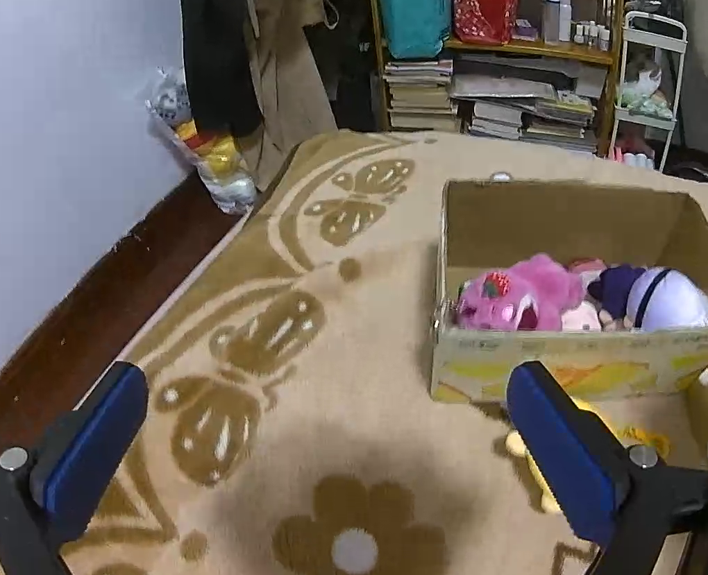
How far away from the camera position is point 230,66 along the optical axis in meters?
0.949

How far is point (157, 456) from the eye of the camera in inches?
12.56

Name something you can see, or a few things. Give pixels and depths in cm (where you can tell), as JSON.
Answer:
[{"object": "yellow plush", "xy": [548, 496]}, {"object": "cardboard box", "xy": [577, 365], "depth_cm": 26.6}, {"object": "white-and-purple plush doll", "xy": [660, 296], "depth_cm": 25.8}, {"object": "pink plush bear", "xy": [514, 299], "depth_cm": 25.4}, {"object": "patterned beige carpet", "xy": [305, 317], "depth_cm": 40.3}]

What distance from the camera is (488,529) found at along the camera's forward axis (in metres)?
0.257

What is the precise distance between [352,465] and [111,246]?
109.4 cm

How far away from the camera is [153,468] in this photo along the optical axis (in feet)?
1.021

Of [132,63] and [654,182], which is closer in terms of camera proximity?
[654,182]

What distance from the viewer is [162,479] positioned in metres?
0.306

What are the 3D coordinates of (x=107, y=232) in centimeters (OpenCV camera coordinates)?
(-70.5, -14.4, 107.5)

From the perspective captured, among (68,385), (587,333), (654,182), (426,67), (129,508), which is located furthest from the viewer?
(426,67)

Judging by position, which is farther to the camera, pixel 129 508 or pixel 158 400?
pixel 158 400

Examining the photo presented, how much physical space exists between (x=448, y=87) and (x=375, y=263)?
0.901 meters

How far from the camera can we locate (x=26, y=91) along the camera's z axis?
2.320 feet

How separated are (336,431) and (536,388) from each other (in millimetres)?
250

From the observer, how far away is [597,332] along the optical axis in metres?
0.234

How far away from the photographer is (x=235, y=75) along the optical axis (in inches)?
38.34

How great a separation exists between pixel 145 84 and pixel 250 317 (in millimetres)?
979

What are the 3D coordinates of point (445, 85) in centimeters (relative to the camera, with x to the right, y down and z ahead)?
(26.5, -56.1, 109.2)
